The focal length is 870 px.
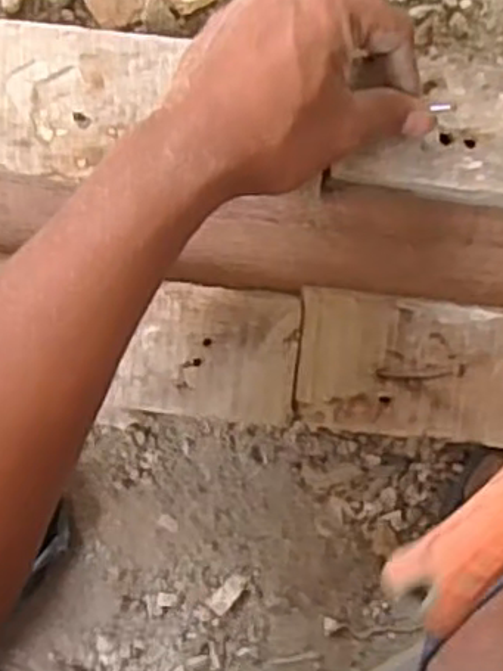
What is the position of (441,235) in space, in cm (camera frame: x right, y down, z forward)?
(10.3, -5.5, 48.4)

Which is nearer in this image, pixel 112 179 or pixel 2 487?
pixel 2 487

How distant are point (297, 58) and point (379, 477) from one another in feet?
0.874

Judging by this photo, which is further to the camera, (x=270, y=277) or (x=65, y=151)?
(x=270, y=277)

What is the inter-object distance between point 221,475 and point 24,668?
17.7 cm

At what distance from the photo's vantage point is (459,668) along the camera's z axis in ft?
1.514

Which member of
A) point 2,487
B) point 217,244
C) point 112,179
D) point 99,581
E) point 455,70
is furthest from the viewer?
point 99,581

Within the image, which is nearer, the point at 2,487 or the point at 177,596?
the point at 2,487

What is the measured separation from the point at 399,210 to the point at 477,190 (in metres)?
0.065

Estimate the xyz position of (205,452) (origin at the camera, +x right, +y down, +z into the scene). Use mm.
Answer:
(-27, 68, 514)

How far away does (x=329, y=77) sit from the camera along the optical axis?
351 millimetres

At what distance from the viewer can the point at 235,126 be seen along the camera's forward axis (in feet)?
1.102

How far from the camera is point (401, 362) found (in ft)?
1.441

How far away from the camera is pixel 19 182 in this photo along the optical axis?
18.44 inches

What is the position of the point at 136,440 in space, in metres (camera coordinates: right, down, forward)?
(-0.068, 0.062, 0.511)

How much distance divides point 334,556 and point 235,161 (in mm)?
272

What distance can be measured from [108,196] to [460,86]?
19.2 centimetres

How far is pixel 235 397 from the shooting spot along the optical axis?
0.441m

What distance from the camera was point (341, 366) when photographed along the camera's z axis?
0.440 m

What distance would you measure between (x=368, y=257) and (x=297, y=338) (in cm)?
7.9

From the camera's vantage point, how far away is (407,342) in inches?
17.24

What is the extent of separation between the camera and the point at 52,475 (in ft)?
0.946

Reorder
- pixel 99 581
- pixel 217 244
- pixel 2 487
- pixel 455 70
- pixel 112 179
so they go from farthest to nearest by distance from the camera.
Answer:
pixel 99 581 > pixel 217 244 > pixel 455 70 > pixel 112 179 > pixel 2 487
